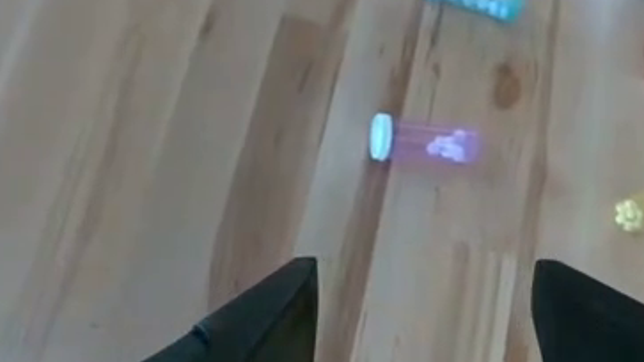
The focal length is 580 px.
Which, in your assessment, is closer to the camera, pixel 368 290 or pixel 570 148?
pixel 368 290

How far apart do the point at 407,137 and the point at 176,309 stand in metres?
0.166

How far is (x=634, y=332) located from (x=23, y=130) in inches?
13.28

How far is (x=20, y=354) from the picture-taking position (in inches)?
12.03

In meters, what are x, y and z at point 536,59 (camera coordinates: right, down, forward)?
(0.147, -0.083, 0.379)

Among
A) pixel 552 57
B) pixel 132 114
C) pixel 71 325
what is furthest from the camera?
pixel 552 57

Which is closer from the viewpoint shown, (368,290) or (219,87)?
(368,290)

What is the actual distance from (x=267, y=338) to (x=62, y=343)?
0.275 metres

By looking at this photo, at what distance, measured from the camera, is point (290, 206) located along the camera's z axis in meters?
0.338

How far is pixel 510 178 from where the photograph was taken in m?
0.355

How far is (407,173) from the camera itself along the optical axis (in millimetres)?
349

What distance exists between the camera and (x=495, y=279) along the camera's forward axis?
1.106 ft

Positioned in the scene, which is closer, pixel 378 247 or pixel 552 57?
pixel 378 247

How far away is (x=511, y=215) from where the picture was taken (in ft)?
1.143

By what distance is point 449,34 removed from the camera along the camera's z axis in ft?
1.238

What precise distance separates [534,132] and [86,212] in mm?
274

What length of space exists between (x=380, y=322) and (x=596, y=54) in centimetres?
24.0

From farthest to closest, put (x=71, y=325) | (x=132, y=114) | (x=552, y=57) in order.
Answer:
(x=552, y=57), (x=132, y=114), (x=71, y=325)

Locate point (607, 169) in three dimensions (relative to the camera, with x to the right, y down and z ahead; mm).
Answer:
(190, -8, 363)

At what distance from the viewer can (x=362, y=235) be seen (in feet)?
1.106

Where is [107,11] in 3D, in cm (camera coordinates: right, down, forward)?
(-12.7, -10.1, 35.8)

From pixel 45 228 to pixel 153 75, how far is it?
0.340 feet

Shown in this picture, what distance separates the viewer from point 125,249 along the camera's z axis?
32.3 centimetres
